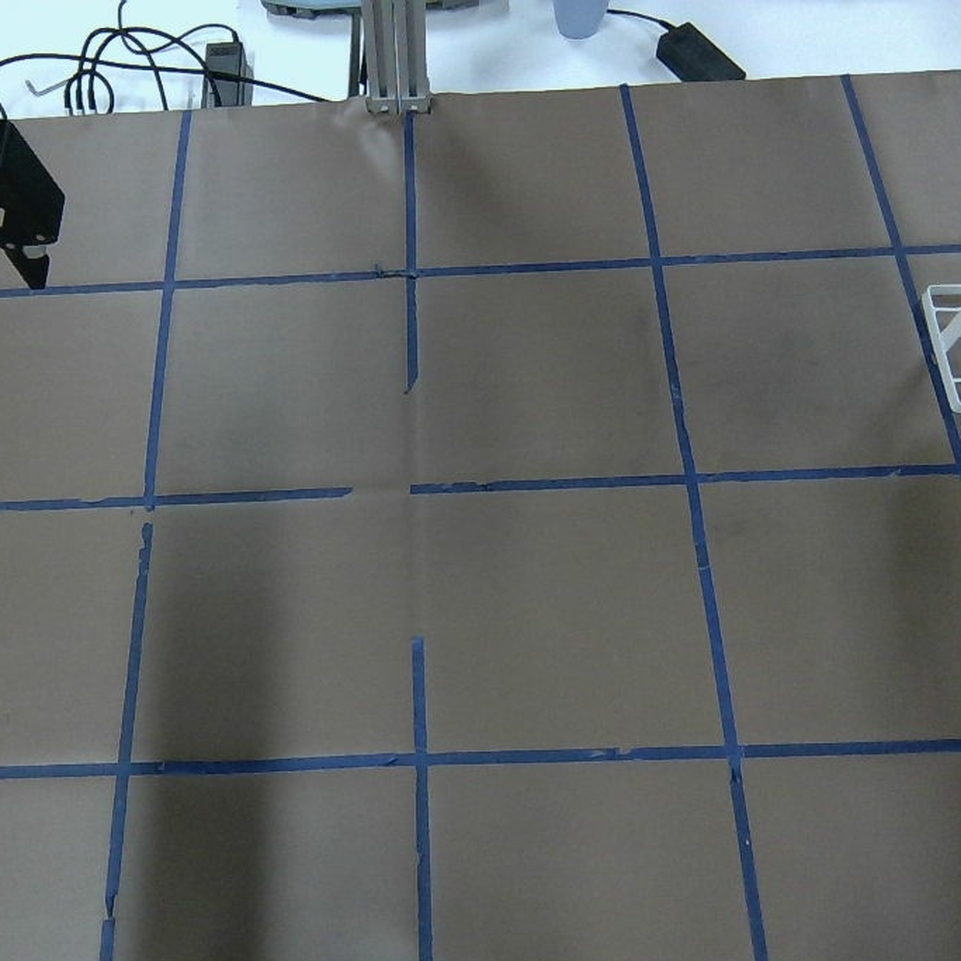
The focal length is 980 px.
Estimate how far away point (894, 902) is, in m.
0.72
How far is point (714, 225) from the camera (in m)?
0.99
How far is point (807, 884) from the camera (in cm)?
73.5
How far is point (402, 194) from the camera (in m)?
1.03
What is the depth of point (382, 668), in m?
0.82
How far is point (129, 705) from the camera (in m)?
0.81
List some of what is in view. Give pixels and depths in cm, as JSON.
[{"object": "blue cup on desk", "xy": [575, 18], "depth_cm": 118.3}, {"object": "black power adapter", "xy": [682, 48], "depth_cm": 116.2}]
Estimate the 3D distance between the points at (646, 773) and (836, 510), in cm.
29.0
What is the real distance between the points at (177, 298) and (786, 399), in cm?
59.4
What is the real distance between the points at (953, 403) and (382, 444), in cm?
51.6
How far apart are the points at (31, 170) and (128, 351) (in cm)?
50.3
